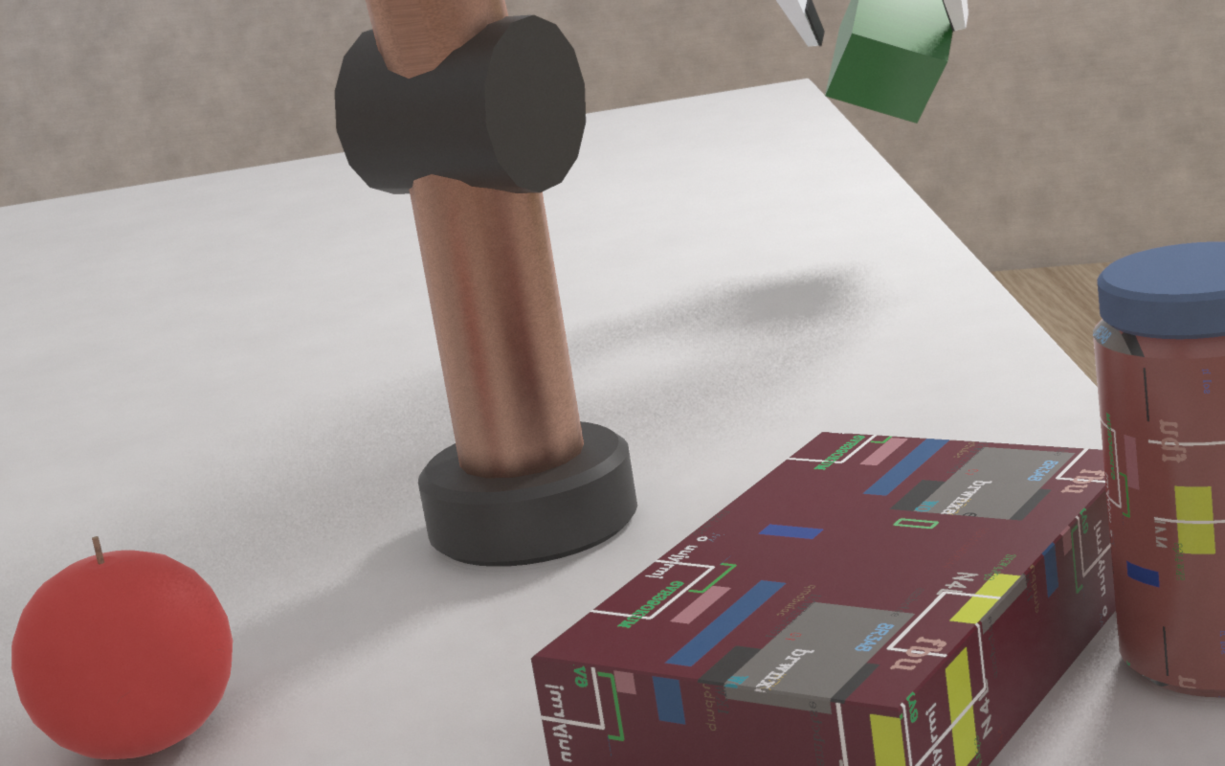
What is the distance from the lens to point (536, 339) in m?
0.89

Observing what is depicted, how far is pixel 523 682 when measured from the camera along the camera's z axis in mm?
789

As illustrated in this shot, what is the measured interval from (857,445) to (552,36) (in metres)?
0.21

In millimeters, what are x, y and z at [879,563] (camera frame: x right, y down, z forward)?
(93, 63, 720)

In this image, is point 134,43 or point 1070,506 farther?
point 134,43

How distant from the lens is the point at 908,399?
1030 mm

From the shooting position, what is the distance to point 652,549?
896mm

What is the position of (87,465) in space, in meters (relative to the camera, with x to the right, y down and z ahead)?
(-0.286, 0.045, 1.129)

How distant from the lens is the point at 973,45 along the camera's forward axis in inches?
134.51

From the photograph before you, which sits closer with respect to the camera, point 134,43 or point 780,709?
point 780,709

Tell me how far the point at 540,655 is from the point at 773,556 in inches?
3.93

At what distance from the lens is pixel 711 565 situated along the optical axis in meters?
0.74

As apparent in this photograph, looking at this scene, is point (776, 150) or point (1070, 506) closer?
point (1070, 506)

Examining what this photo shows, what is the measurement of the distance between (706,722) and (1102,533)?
185 mm

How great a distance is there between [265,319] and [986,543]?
2.467 feet

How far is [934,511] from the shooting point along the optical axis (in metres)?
0.76

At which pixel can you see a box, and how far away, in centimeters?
(846, 614), 68.5 centimeters

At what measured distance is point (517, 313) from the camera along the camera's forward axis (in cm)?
88.5
